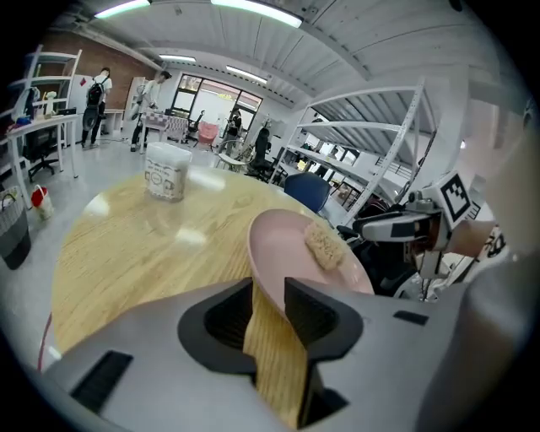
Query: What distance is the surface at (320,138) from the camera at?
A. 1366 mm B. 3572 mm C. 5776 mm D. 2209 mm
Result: D
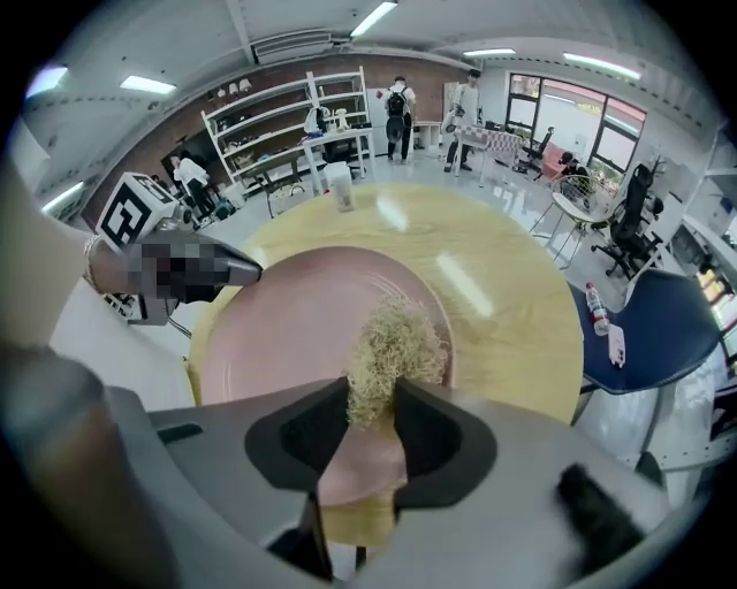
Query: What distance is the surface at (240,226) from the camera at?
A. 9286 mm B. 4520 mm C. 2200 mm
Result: C
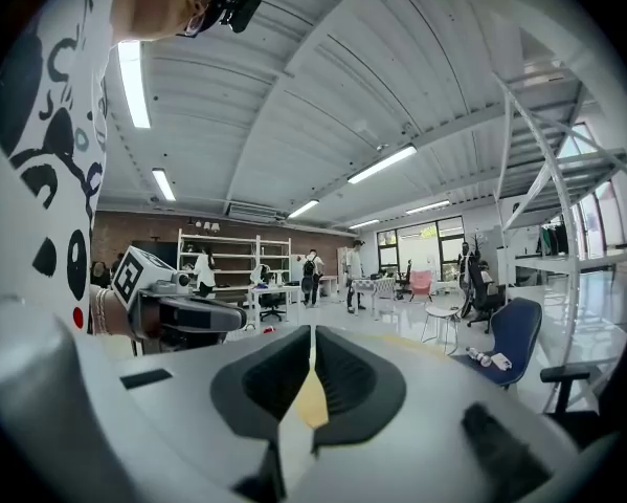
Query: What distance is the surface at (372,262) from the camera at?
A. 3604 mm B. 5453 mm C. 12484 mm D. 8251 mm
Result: B
